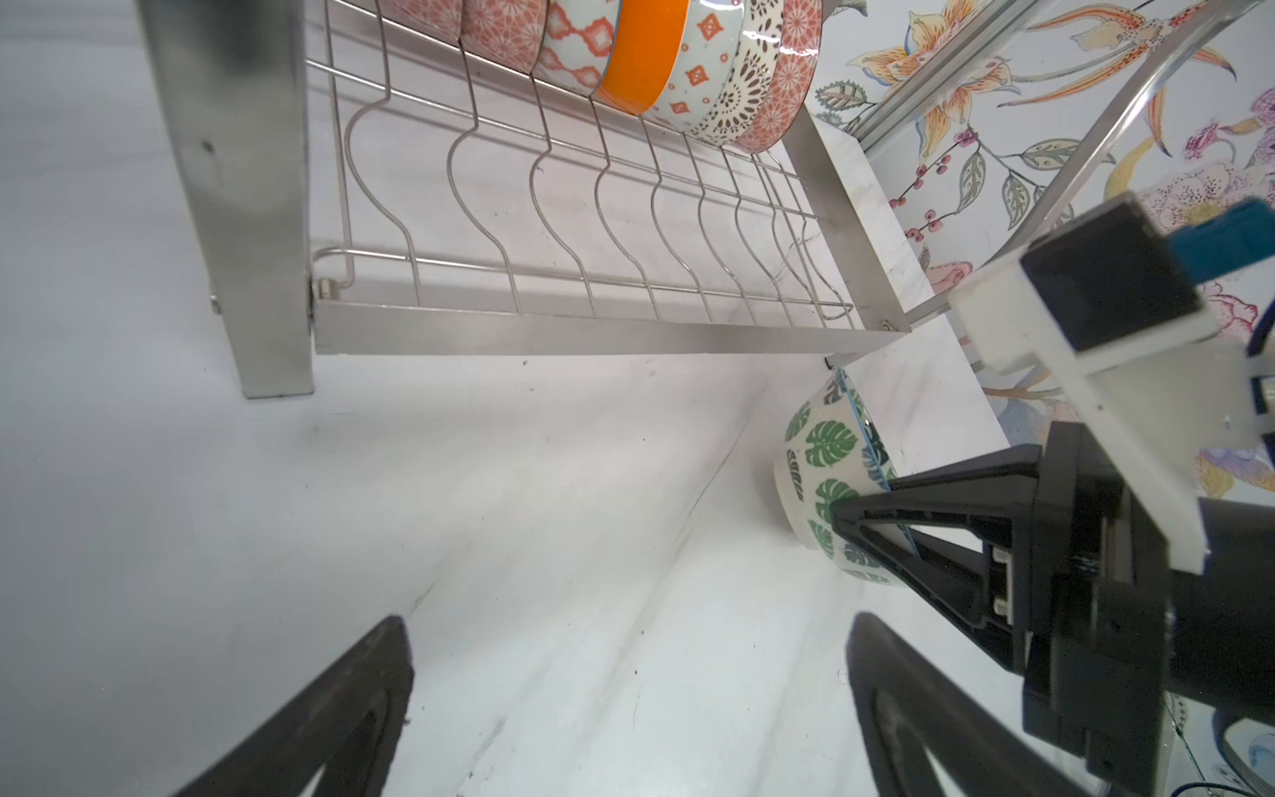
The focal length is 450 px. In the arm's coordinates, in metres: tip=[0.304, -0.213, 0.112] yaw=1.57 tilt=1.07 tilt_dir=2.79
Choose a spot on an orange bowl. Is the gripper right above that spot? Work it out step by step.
Orange bowl: pixel (642, 55)
Spot straight below the gripper: (489, 645)
Error right in the picture ≈ 0.015 m
Error up in the picture ≈ 0.256 m
Picture right, in the arm's axes = (cos(yaw), sin(yaw)) = (cos(1.57), sin(1.57)) = (0.001, 1.000)
Picture up, in the arm's axes = (-sin(yaw), cos(yaw)) = (-1.000, 0.001)
Move = error right · picture right + error up · picture up = 0.015 · (0.001, 1.000) + 0.256 · (-1.000, 0.001) = (-0.256, 0.015) m
New position = tip + move = (0.304, -0.213) + (-0.256, 0.015) = (0.048, -0.198) m
Length of the move = √((-0.256)² + 0.015²) = 0.256 m
Lined up (within 0.02 m)? 0.256 ≥ 0.02, so no
